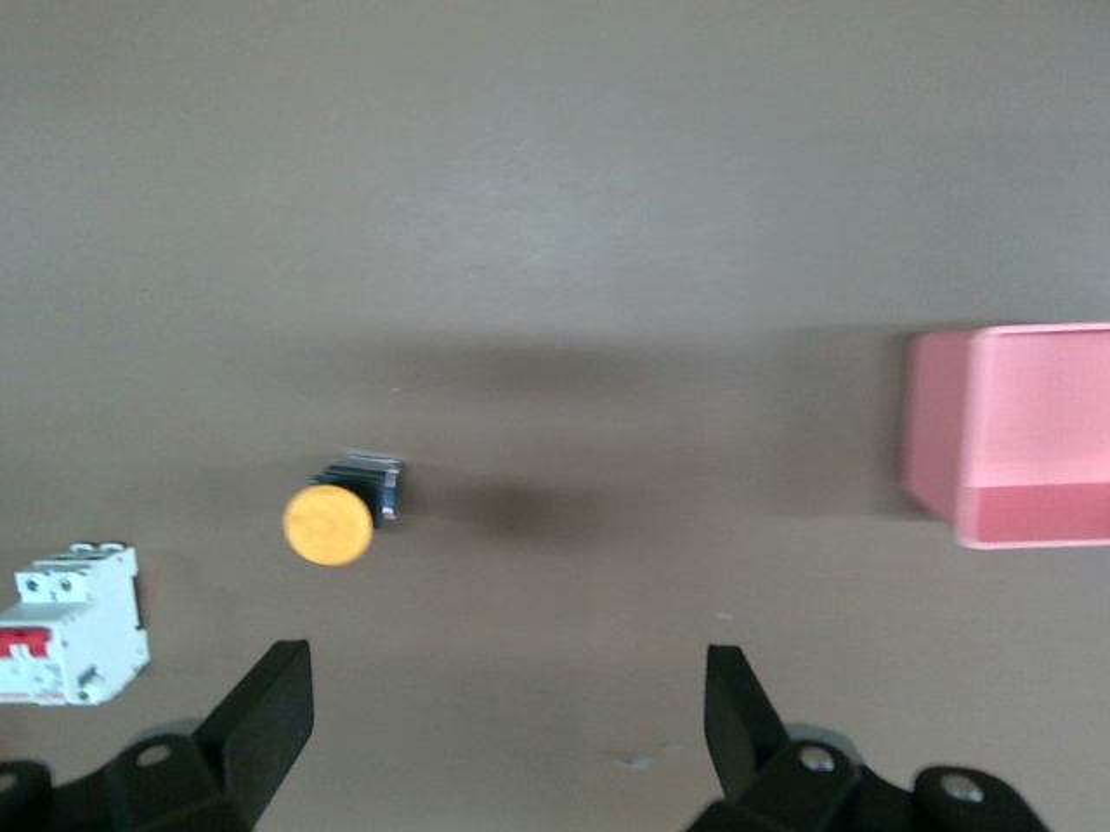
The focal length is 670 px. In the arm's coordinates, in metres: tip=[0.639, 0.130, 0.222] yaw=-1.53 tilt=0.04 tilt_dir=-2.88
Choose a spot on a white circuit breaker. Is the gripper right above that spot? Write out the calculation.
White circuit breaker: at (71, 637)
Where the gripper would land: (533, 462)
Error right in the image ~ -0.235 m
Error up in the image ~ -0.074 m
Image right, in the arm's axes = (cos(yaw), sin(yaw)) = (cos(-1.53), sin(-1.53)) = (0.041, -0.999)
Image up, in the arm's axes = (-sin(yaw), cos(yaw)) = (0.999, 0.041)
Move = error right * image right + error up * image up = -0.235 * (0.041, -0.999) + (-0.074) * (0.999, 0.041) = (-0.084, 0.232) m
New position = tip + move = (0.639, 0.130) + (-0.084, 0.232) = (0.555, 0.362) m
Distance to move = sqrt((-0.084)**2 + 0.232**2) = 0.247 m
Lined up (within 0.02 m)? 0.247 >= 0.02, so no
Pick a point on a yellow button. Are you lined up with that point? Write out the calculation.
Yellow button: at (330, 524)
Where the gripper would land: (533, 462)
Error right in the image ~ -0.092 m
Error up in the image ~ -0.010 m
Image right, in the arm's axes = (cos(yaw), sin(yaw)) = (cos(-1.53), sin(-1.53)) = (0.041, -0.999)
Image up, in the arm's axes = (-sin(yaw), cos(yaw)) = (0.999, 0.041)
Move = error right * image right + error up * image up = -0.092 * (0.041, -0.999) + (-0.010) * (0.999, 0.041) = (-0.014, 0.091) m
New position = tip + move = (0.639, 0.130) + (-0.014, 0.091) = (0.625, 0.221) m
Distance to move = sqrt((-0.014)**2 + 0.091**2) = 0.092 m
Lined up (within 0.02 m)? 0.092 >= 0.02, so no
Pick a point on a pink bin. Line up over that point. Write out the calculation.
Pink bin: at (1008, 408)
Where the gripper would land: (533, 462)
Error right in the image ~ 0.275 m
Error up in the image ~ 0.028 m
Image right, in the arm's axes = (cos(yaw), sin(yaw)) = (cos(-1.53), sin(-1.53)) = (0.041, -0.999)
Image up, in the arm's axes = (-sin(yaw), cos(yaw)) = (0.999, 0.041)
Move = error right * image right + error up * image up = 0.275 * (0.041, -0.999) + 0.028 * (0.999, 0.041) = (0.039, -0.274) m
New position = tip + move = (0.639, 0.130) + (0.039, -0.274) = (0.678, -0.144) m
Distance to move = sqrt(0.039**2 + (-0.274)**2) = 0.277 m
Already lined up (within 0.02 m)? 0.277 >= 0.02, so no
